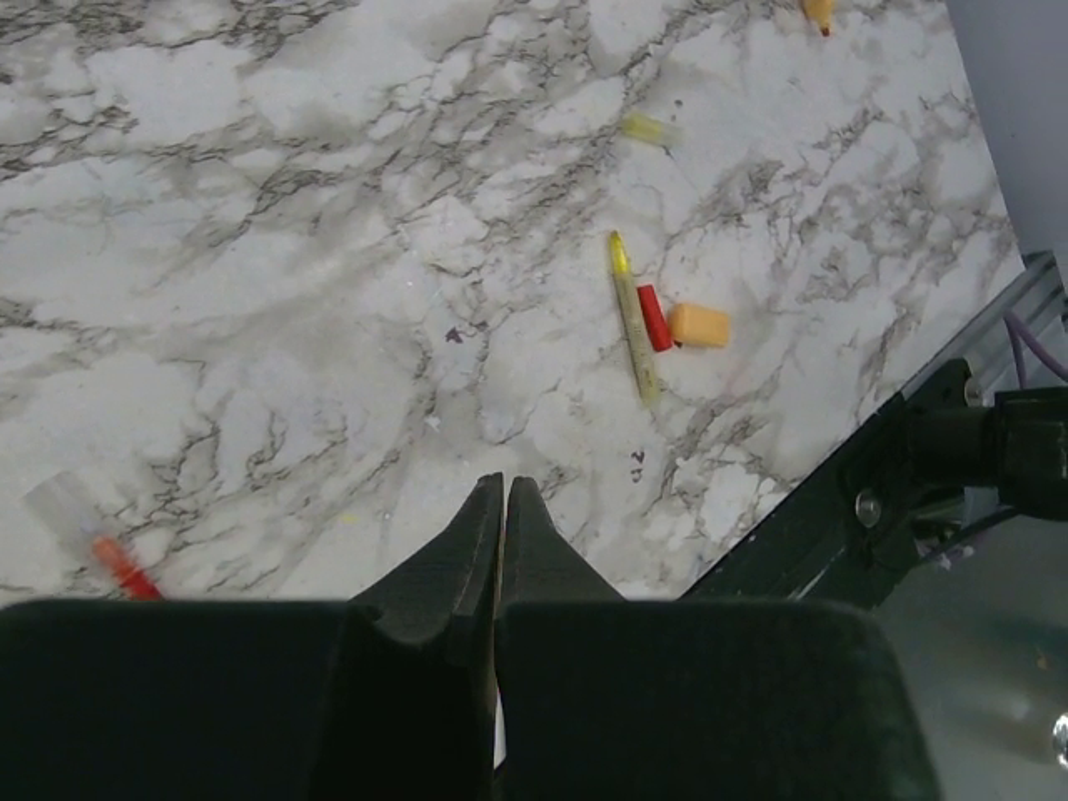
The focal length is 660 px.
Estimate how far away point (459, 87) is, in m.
0.34
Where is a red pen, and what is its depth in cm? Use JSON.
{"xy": [124, 568], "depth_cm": 25.6}
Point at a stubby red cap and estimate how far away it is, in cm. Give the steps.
Location: (653, 317)
Endpoints: (641, 285), (665, 349)
Size in pixels = √((665 - 641)² + (349 - 285)²) = 68 px
Physical size ≈ 4.2 cm
Depth = focal length · physical size / size in pixels = 660 · 4.2 / 68 = 40.8 cm
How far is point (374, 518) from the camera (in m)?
0.32
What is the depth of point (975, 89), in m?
0.63
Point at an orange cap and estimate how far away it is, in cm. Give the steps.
Location: (698, 324)
Endpoints: (696, 345), (699, 305)
Size in pixels = √((699 - 696)² + (345 - 305)²) = 40 px
Physical size ≈ 2.5 cm
Depth = focal length · physical size / size in pixels = 660 · 2.5 / 40 = 41.2 cm
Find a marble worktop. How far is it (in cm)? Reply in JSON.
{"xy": [251, 251], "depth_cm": 29.1}
